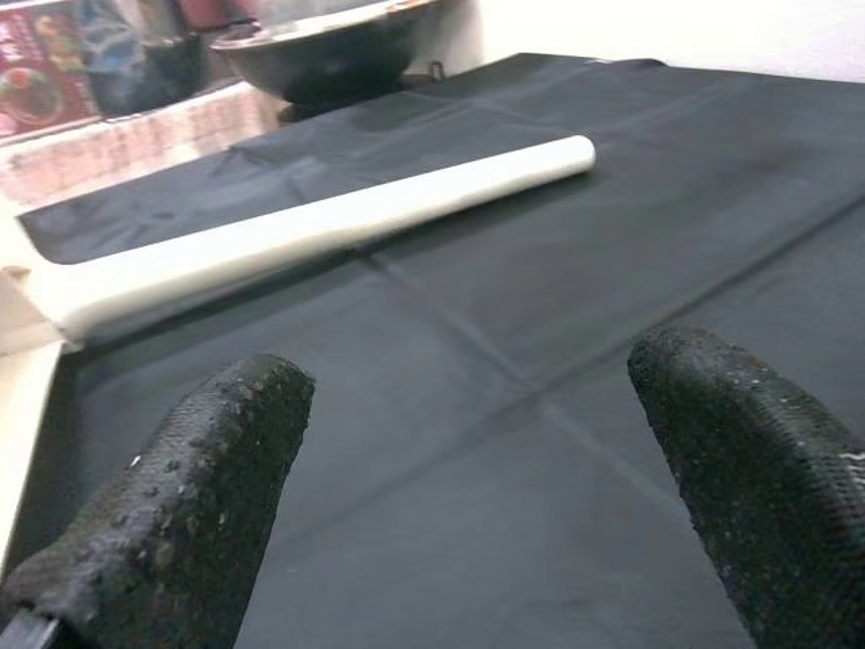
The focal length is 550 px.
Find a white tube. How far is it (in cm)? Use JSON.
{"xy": [83, 296], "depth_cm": 31.2}
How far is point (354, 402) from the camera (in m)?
0.26
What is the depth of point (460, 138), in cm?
55.9
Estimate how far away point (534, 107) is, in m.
0.61
